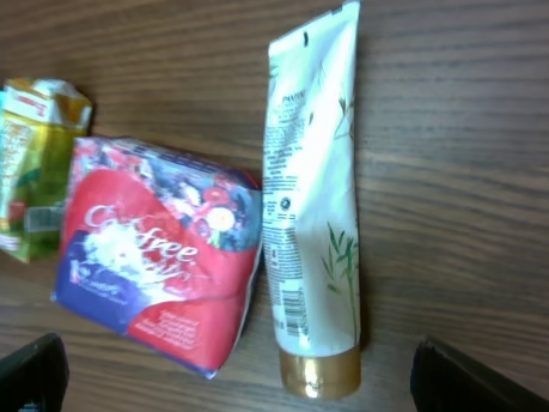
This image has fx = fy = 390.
### Nudging the snack pack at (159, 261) so it sits nearer the image's vertical centre line means moving it which way, left or right?
1. left
2. right
2. right

### If someone looked at this image through the back of the sheet, on which side of the tube would they see the snack pack, left or right?
1. right
2. left
1. right

